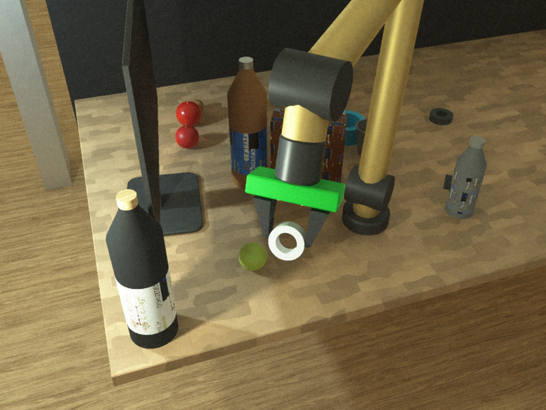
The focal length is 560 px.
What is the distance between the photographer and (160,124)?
1577mm

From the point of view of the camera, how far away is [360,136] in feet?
4.636

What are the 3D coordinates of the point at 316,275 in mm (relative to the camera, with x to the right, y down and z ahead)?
(88, 141, 1128)

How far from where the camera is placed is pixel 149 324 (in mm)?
947

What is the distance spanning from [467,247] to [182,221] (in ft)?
2.034

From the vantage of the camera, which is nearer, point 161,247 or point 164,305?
point 161,247

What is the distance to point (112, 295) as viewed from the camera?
1085 millimetres

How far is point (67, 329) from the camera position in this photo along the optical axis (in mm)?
1882

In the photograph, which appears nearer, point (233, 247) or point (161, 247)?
point (161, 247)

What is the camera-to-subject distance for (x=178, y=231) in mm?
1215

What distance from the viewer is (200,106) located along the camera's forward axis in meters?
1.603

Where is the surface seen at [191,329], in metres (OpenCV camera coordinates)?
(-0.149, 0.227, 1.023)

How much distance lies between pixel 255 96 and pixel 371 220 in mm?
366

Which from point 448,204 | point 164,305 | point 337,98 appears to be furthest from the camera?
point 448,204

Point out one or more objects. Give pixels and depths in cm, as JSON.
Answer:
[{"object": "monitor", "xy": [144, 117], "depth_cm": 94.7}, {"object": "bottle", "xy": [142, 273], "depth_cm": 87.1}]

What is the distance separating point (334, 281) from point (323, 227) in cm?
16.4

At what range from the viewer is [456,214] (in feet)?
4.124

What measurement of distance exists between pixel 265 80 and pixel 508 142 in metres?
0.751
